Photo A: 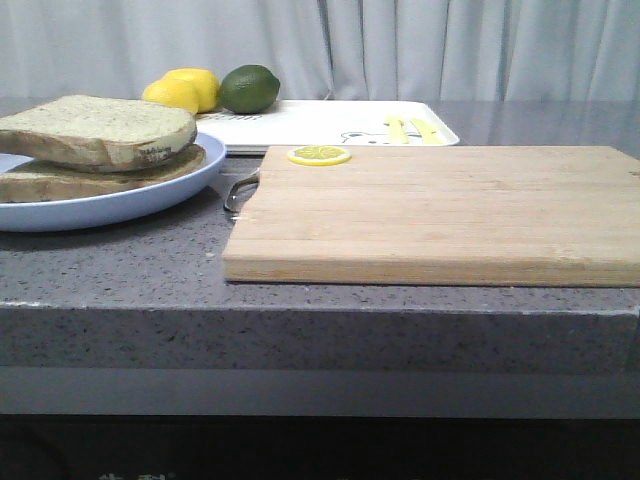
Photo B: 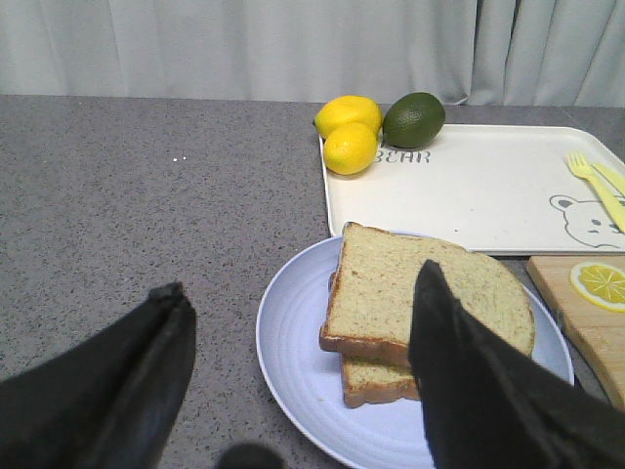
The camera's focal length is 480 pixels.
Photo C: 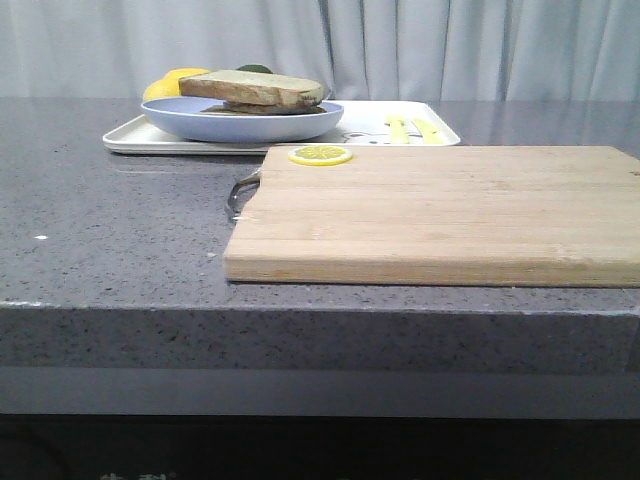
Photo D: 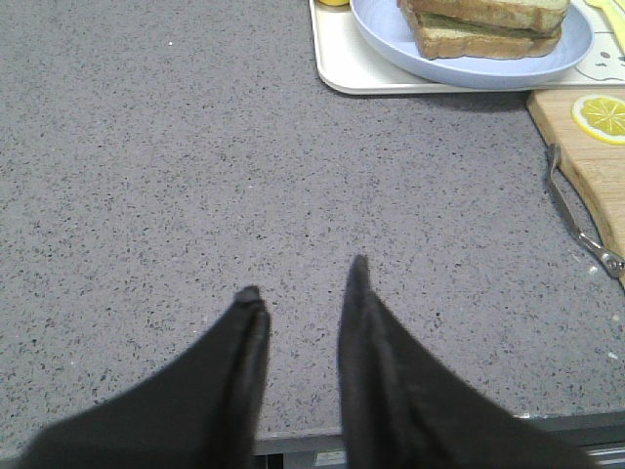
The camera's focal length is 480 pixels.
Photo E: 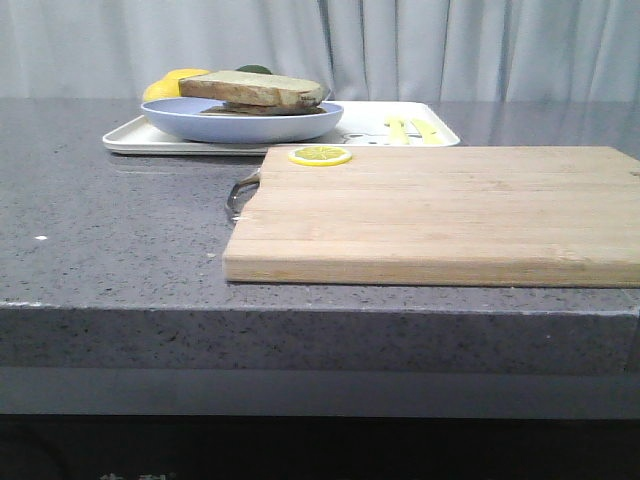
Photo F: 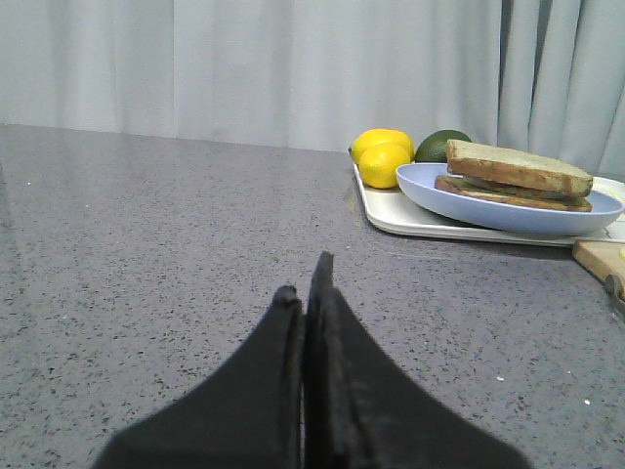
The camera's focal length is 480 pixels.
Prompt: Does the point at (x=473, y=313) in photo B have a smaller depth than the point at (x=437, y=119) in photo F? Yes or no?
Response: Yes.

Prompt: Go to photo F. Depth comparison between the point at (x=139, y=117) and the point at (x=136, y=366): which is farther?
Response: point at (x=139, y=117)

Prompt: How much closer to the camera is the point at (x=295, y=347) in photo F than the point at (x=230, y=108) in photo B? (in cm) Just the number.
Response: 61.7

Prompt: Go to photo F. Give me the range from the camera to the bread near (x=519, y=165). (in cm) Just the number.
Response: 47.1

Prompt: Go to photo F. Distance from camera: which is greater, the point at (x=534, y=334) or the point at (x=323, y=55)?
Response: point at (x=323, y=55)

